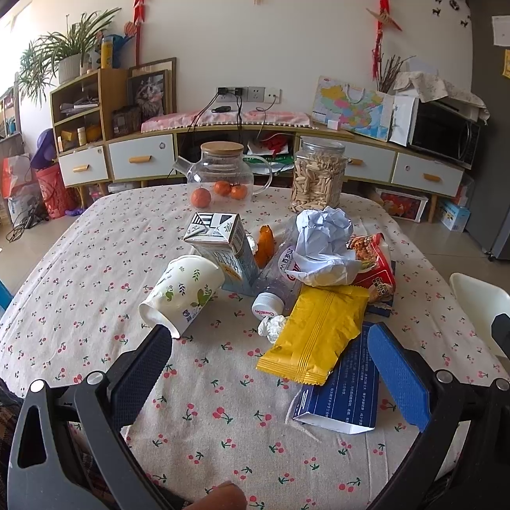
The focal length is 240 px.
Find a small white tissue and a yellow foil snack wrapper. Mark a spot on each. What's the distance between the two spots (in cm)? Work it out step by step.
Small white tissue: pixel (323, 259), depth: about 23.3 cm
Yellow foil snack wrapper: pixel (325, 319), depth: about 21.1 cm
Offset in the image plane: about 5.5 cm
Depth offset = 23.3 - 21.1 = 2.2 cm
Straight-line distance = sqrt(offset in the image plane^2 + depth offset^2) = sqrt(5.5^2 + 2.2^2) = 5.9 cm
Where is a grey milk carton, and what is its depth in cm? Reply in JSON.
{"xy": [216, 234], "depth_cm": 21.1}
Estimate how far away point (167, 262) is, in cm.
33.9
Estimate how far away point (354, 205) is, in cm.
52.6
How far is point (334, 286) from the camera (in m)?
0.26
